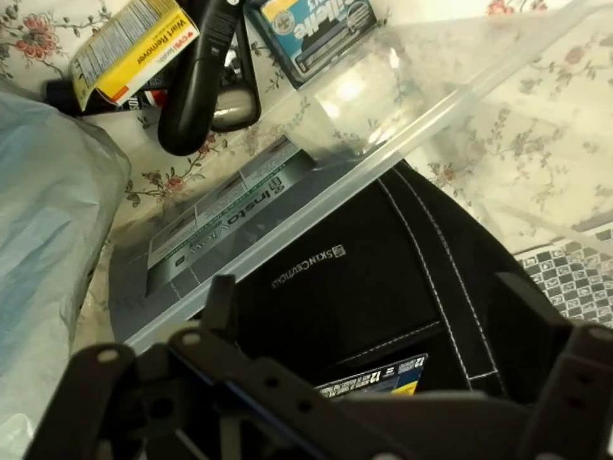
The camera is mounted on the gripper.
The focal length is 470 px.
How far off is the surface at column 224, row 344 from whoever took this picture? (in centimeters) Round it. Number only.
11
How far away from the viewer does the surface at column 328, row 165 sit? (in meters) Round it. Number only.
0.29
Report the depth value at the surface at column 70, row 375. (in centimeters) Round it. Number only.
10
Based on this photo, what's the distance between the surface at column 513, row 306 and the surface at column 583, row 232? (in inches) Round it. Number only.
25
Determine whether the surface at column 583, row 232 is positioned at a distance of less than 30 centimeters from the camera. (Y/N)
N
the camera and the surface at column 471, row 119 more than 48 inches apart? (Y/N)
N
